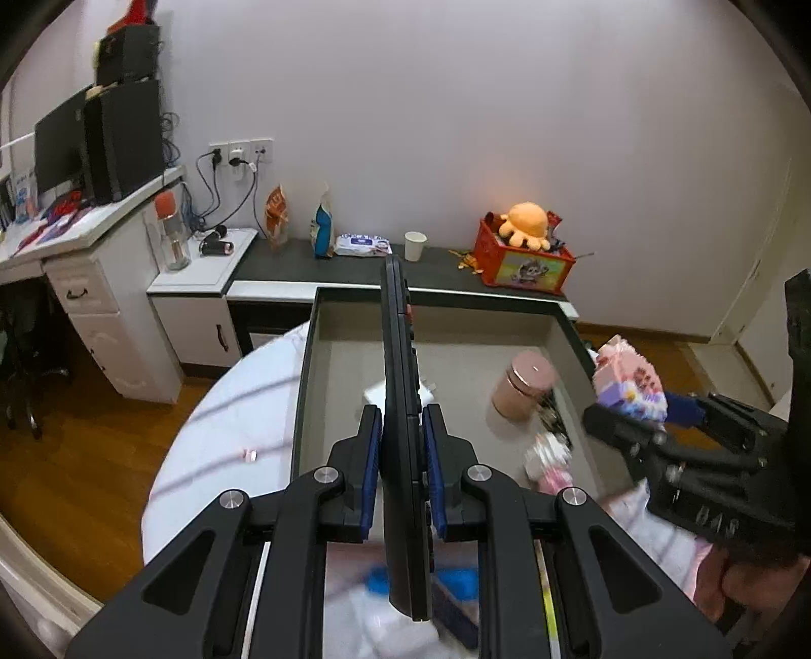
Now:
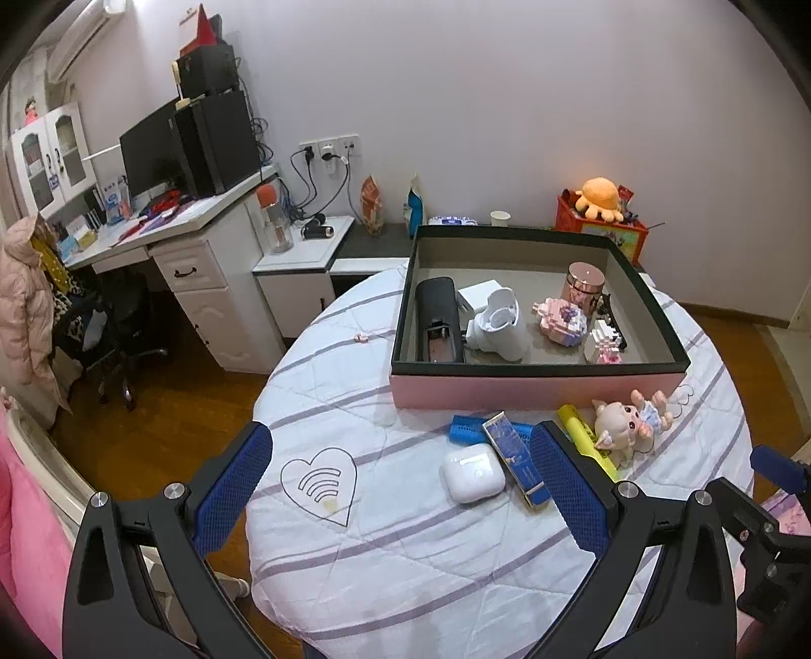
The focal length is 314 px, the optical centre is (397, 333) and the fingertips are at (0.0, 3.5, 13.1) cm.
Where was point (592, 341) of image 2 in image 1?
[537, 461]
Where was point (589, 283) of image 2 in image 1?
[536, 385]
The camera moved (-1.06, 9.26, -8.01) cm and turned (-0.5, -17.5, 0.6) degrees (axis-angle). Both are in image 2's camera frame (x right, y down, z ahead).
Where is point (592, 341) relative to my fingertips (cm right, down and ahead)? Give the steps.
Match in image 1: (537, 461)
Lens distortion: too large to triangulate
Estimated depth ~ 25.7 cm
Right of the camera ~ 18.5 cm
Down from the camera ~ 0.8 cm
From the fingertips = (right, down, depth) - fingertips = (18.5, 0.8, 25.7) - (0.0, 3.5, 13.1) = (18.5, -2.7, 12.6) cm
Would closing now pinch that exact spot? no
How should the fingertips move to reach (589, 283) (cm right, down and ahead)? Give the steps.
Match in image 1: (536, 385)
Lens distortion: too large to triangulate
Estimated depth ~ 28.3 cm
Right of the camera ~ 20.2 cm
Down from the camera ~ -5.3 cm
From the fingertips = (right, down, depth) - fingertips = (20.2, -5.3, 28.3) - (0.0, 3.5, 13.1) = (20.2, -8.8, 15.2) cm
Would closing now pinch that exact spot? no
